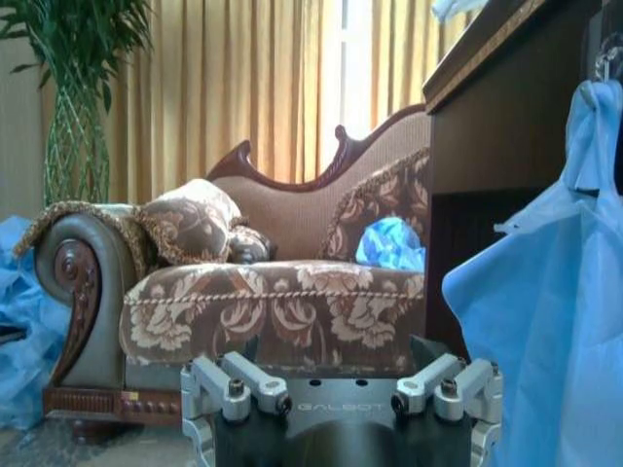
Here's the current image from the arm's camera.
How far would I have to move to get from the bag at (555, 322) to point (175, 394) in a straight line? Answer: 105.7 cm.
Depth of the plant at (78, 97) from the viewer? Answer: 184.0 cm.
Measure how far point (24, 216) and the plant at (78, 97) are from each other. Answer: 97.0 cm.
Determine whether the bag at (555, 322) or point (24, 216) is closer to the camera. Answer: The bag at (555, 322).
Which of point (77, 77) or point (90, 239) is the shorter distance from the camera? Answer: Point (90, 239).
